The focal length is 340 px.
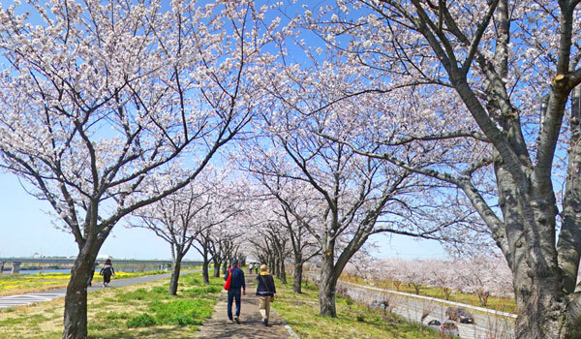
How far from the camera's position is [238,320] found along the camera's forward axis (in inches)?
367

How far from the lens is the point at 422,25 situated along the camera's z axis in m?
4.65

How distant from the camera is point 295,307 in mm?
12984

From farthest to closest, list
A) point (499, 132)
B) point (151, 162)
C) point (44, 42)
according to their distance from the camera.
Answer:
point (151, 162), point (44, 42), point (499, 132)

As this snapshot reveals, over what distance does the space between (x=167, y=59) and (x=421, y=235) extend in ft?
31.5

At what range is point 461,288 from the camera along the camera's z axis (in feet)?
138

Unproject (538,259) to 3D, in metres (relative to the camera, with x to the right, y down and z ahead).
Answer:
(2.81, 1.01, 3.80)

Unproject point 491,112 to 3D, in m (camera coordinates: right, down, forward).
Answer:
(3.18, -0.90, 5.31)

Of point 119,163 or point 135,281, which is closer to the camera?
point 119,163

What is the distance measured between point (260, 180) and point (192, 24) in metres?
8.01

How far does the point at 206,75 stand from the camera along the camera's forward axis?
347 inches

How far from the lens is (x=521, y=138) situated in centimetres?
454

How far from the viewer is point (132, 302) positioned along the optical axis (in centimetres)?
1266

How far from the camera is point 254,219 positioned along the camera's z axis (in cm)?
2466

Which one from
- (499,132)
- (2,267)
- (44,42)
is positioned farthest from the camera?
(2,267)

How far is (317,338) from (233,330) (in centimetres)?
207

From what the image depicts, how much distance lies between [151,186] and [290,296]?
9.17 meters

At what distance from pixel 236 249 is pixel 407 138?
1891 inches

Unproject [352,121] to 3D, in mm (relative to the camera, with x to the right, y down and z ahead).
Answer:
(2137, -1640, 11492)

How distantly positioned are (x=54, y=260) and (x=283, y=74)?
8917cm

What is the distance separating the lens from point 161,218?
1698 centimetres

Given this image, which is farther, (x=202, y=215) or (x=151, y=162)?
(x=202, y=215)

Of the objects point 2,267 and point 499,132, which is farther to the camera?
point 2,267
